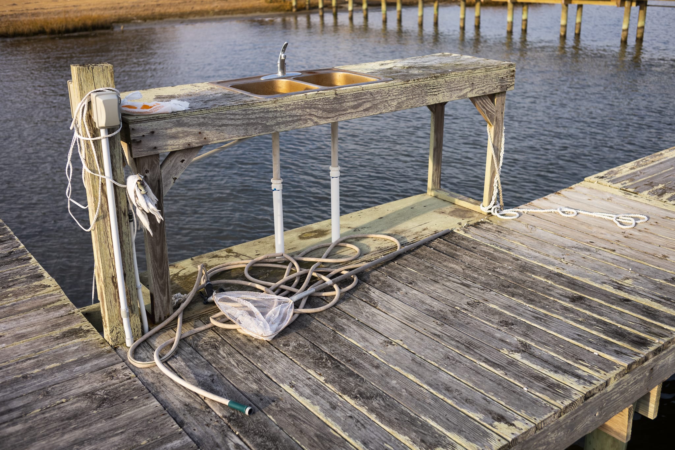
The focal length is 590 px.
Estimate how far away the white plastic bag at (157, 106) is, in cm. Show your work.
Edges: (120, 102), (188, 103)
True size ≈ 37.8 cm
Size in pixels = √((188 − 120)² + (103 − 102)²) = 68 px
Distance = focal length × true size / size in pixels = 590 × 37.8 / 68 = 328.0 cm
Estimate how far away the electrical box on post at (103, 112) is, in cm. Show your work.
Edges: (105, 91), (105, 128)
True size ≈ 18.1 cm
Size in pixels = 128 − 91 = 37 px
Distance = focal length × true size / size in pixels = 590 × 18.1 / 37 = 288.6 cm
